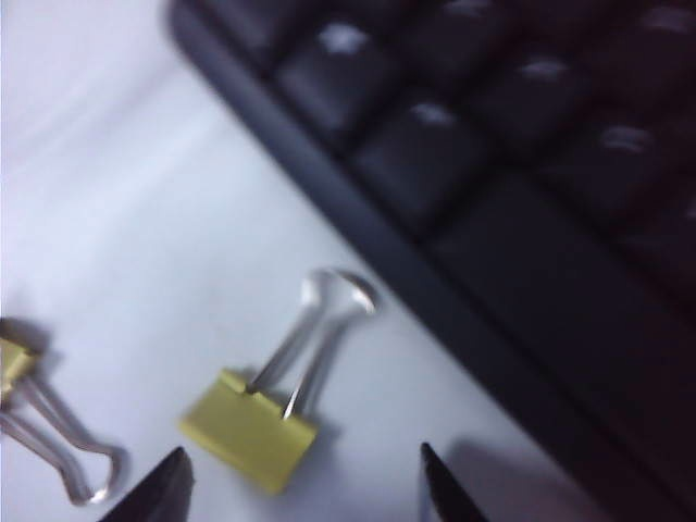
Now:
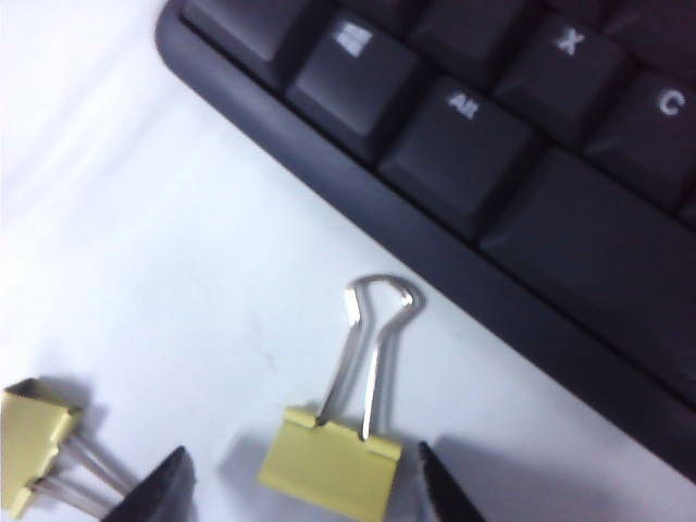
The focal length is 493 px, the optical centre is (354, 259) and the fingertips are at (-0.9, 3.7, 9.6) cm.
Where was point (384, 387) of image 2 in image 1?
[318, 374]
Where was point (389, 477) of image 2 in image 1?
[298, 455]
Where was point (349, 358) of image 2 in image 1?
[292, 340]
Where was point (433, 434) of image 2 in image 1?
[351, 424]
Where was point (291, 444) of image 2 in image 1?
[218, 404]
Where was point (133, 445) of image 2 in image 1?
[83, 393]
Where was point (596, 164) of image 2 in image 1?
[543, 184]
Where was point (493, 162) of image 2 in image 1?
[449, 170]
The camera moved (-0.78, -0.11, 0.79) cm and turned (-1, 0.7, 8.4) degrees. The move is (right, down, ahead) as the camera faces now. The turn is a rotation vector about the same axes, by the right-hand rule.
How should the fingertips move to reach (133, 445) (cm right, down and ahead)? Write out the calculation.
Match in image 1: (83, 393)
Lens distortion: too large to triangulate
Depth ~ 11.0 cm
Right of the camera = (x - centre x) * depth / focal length = (133 - 354) * 11.0 / 493 = -4.9 cm
Down from the camera = (y - centre y) * depth / focal length = (445 - 259) * 11.0 / 493 = 4.2 cm
Offset = (right, down, depth) - fingertips = (-4.9, 4.2, 11.0) - (-0.9, 3.7, 9.6) = (-4.0, 0.5, 1.4) cm
Would the fingertips close on that exact spot? maybe
